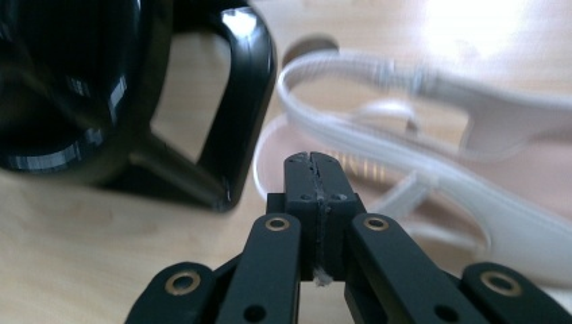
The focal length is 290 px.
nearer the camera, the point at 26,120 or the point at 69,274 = the point at 26,120
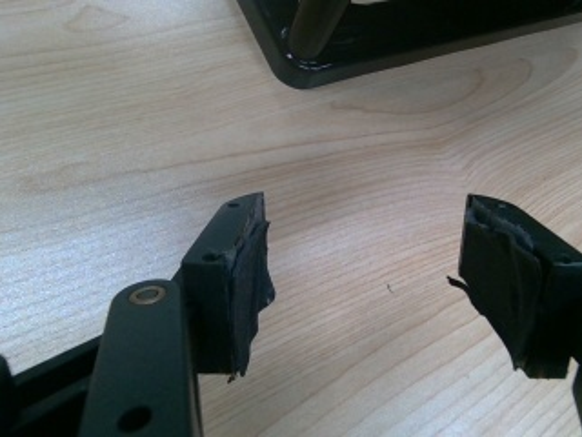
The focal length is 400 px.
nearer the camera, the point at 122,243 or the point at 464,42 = the point at 122,243
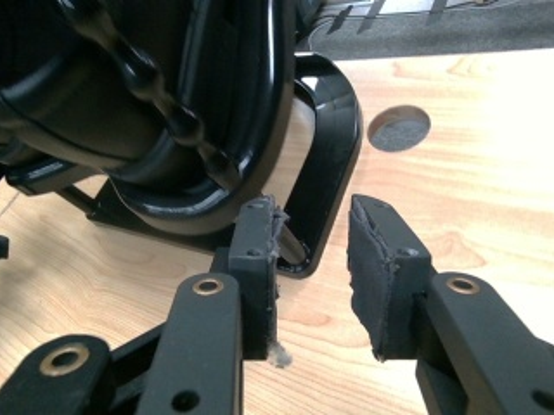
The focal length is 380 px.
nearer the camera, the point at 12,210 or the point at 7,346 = the point at 7,346
